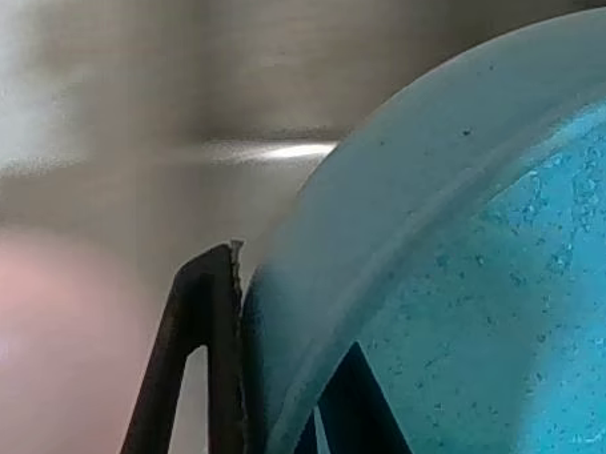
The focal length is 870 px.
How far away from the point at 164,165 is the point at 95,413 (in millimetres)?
102

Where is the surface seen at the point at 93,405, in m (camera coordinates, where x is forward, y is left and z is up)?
(0.310, 0.077, -0.066)

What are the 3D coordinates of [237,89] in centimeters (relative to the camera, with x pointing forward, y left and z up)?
(36.7, 2.8, 5.6)

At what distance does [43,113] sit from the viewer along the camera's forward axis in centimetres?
34.0

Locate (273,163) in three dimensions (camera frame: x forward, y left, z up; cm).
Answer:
(36.5, 1.3, 2.6)

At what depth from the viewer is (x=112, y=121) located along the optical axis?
345 mm

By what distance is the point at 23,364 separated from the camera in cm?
30.9

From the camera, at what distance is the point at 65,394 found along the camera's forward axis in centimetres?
30.9

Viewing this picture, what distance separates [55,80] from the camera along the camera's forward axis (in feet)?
1.130

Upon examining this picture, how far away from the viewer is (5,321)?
12.26 inches

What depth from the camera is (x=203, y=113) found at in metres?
0.358

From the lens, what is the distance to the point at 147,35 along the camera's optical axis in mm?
359

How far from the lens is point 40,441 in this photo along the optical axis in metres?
0.302
